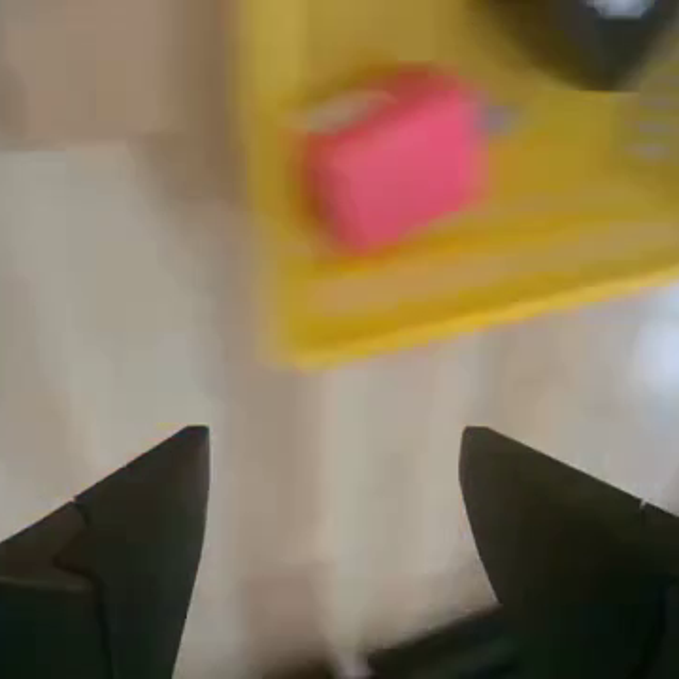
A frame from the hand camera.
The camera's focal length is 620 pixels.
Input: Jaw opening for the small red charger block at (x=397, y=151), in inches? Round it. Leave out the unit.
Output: 2
